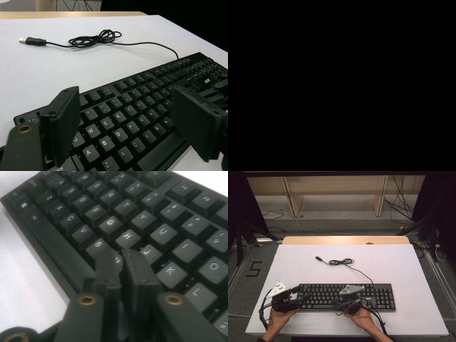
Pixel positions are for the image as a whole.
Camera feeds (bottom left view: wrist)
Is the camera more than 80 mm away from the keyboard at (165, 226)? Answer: Yes.
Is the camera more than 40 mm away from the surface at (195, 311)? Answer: Yes.
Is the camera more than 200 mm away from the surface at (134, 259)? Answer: No.
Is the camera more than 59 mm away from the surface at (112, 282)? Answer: Yes.
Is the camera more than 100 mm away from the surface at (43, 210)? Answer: Yes.
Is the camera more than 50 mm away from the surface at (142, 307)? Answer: Yes.
